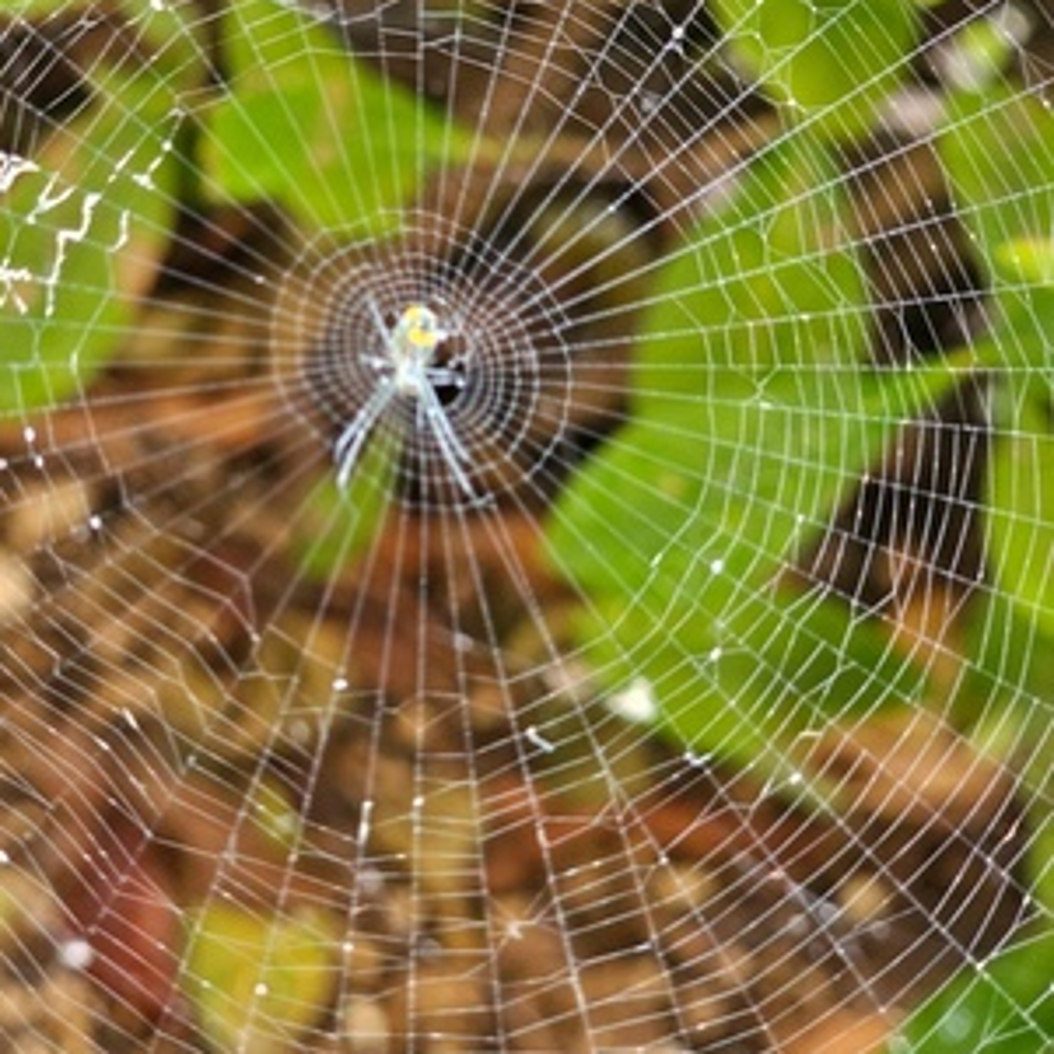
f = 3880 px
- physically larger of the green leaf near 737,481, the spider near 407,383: The green leaf
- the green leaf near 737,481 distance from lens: 46.2 centimeters
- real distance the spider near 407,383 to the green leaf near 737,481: 4.5 centimeters
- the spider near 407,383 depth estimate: 48.0 centimeters
